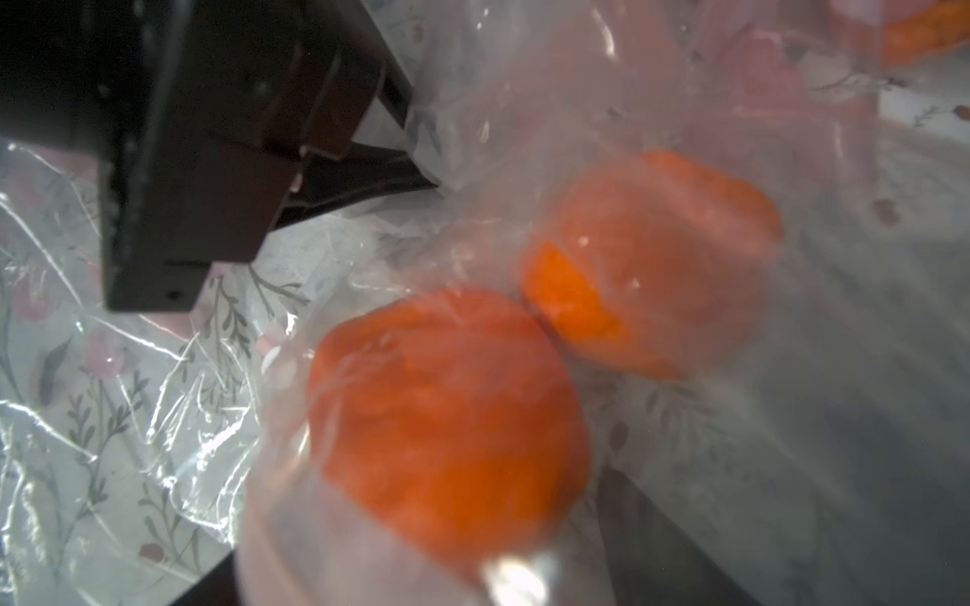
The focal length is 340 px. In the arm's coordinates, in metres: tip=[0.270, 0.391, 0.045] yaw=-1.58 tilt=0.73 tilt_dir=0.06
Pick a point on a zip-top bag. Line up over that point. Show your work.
Zip-top bag: pixel (158, 394)
Going straight down, the gripper lands at: (478, 467)
Gap right in the image: about -0.135 m
Gap up in the image: about 0.024 m
Image right, in the arm's axes = (cos(yaw), sin(yaw)) = (cos(-1.58), sin(-1.58)) = (-0.009, -1.000)
Image up, in the arm's axes = (-sin(yaw), cos(yaw)) = (1.000, -0.009)
Move = gap right * image right + gap up * image up = -0.135 * (-0.009, -1.000) + 0.024 * (1.000, -0.009) = (0.025, 0.135) m
New position = tip + move = (0.270, 0.391) + (0.025, 0.135) = (0.295, 0.526) m
Distance to move = sqrt(0.025^2 + 0.135^2) = 0.137 m
Lined up before moving (within 0.02 m)? 0.137 >= 0.02, so no
